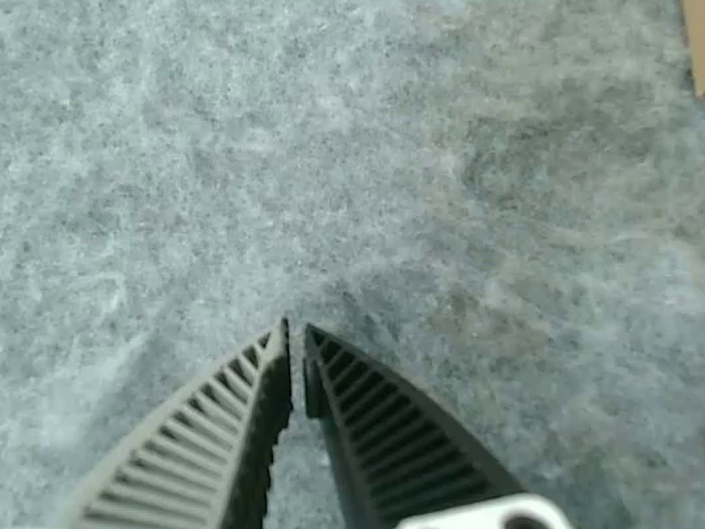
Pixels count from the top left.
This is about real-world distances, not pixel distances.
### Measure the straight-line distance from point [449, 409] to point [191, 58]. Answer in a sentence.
In the real scene, point [449, 409] and point [191, 58] are separated by 0.099m, point to point.

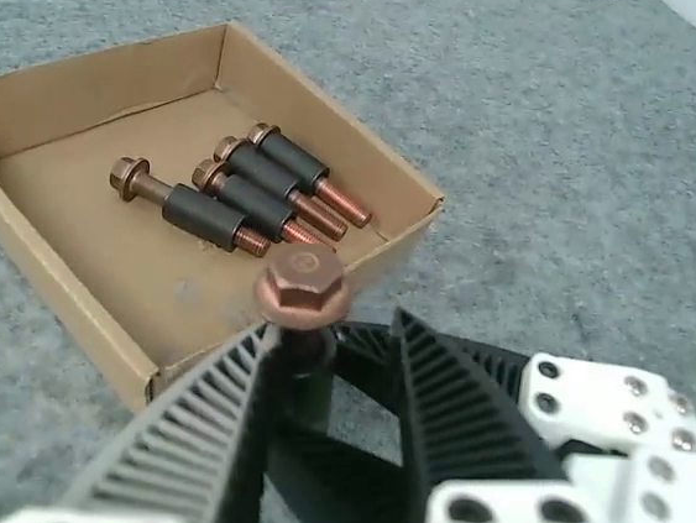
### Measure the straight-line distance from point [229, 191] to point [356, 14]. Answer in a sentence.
In the real scene, point [229, 191] and point [356, 14] are separated by 0.243m, point to point.

